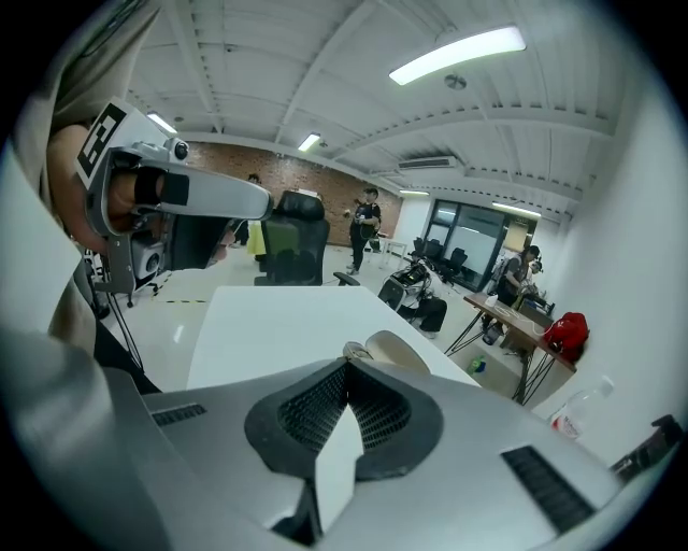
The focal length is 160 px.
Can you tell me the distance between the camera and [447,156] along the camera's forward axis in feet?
7.71

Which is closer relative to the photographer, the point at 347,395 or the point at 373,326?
the point at 347,395

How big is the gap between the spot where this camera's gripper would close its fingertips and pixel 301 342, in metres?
0.30

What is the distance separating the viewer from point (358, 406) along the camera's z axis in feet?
0.30

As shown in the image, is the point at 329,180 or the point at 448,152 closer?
the point at 448,152

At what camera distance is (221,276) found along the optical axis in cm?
197.4

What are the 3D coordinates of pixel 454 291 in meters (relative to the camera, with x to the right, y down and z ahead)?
(2.729, 0.272, 3.803)

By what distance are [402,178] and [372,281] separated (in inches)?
135.94

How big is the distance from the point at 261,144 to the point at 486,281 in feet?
23.50

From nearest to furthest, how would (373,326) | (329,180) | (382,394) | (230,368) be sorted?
(382,394), (230,368), (373,326), (329,180)

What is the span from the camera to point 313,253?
4.011ft

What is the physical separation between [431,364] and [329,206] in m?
4.97

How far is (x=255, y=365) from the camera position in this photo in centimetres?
27.3

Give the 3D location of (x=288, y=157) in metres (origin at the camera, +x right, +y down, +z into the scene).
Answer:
(-1.641, -3.341, 3.662)

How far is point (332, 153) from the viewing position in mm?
3769

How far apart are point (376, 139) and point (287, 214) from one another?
2886 mm

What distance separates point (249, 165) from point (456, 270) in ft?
20.93

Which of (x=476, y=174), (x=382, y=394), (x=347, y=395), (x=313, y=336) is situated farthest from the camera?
(x=476, y=174)

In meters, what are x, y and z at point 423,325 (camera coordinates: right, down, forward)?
(0.896, 0.545, 1.840)

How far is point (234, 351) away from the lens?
0.28 metres

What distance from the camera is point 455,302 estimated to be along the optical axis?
303.5cm

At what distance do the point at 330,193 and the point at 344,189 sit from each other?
457 millimetres

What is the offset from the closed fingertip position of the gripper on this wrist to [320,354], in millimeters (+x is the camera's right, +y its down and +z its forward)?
(-57, 114, 241)

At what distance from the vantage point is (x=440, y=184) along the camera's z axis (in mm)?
3895

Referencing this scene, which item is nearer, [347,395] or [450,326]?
[347,395]

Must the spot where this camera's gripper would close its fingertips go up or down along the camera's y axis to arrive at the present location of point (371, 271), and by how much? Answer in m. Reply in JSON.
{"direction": "up", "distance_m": 0.256}

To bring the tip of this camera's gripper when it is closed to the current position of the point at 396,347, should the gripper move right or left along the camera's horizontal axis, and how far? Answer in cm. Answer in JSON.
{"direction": "right", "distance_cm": 11.8}
